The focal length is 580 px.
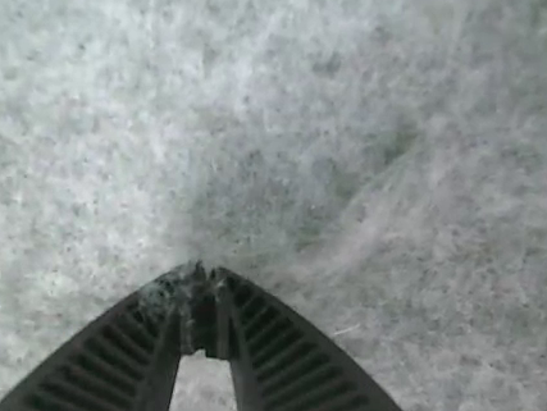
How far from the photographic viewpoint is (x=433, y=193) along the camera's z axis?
4.59 inches

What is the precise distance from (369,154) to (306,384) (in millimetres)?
47

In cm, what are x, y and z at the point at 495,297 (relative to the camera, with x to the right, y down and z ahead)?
(4.7, 2.0, 12.6)

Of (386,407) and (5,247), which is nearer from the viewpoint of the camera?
(386,407)

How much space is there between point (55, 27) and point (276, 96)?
43 millimetres

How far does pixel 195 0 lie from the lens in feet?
0.345

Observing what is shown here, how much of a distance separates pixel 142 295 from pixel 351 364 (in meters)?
0.041

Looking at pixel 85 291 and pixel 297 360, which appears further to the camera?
pixel 85 291

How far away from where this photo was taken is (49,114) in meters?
0.109

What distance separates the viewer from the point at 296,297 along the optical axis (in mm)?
123

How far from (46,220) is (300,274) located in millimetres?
53

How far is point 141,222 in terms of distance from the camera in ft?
0.384

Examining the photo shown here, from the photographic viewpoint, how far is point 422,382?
0.429 ft

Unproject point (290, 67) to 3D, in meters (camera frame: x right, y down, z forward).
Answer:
(0.003, -0.026, 0.110)

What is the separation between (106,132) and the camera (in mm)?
111

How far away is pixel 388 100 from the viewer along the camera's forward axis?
0.371ft

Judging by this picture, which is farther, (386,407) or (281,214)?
(281,214)

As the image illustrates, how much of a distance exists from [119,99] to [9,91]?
0.067 feet

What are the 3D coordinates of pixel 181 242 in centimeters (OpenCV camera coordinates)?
(-1.9, 0.8, 11.9)

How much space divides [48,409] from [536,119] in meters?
0.101

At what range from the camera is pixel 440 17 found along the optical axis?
10.9cm
